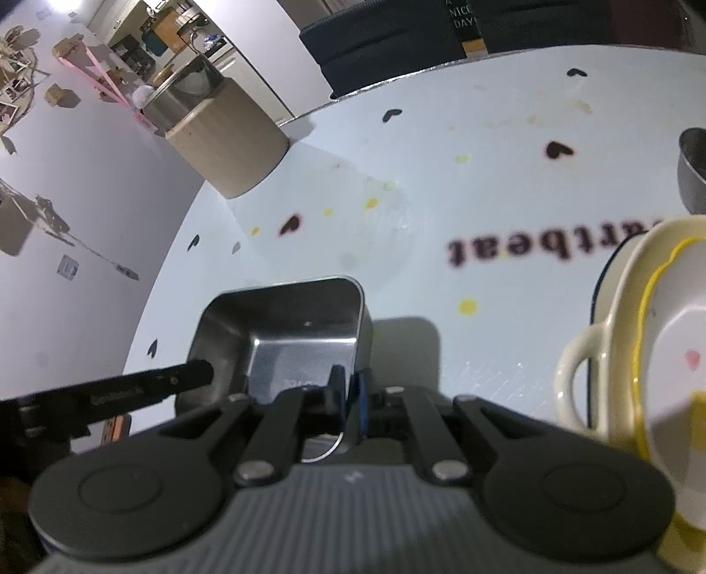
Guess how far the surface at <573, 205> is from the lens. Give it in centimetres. 21.1 centimetres
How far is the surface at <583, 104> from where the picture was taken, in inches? 9.6 inches
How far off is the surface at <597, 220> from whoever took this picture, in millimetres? 196 millimetres
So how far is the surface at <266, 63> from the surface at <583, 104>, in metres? 2.153 metres
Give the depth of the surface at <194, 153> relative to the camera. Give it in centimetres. 39.9 centimetres
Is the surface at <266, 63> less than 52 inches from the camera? no
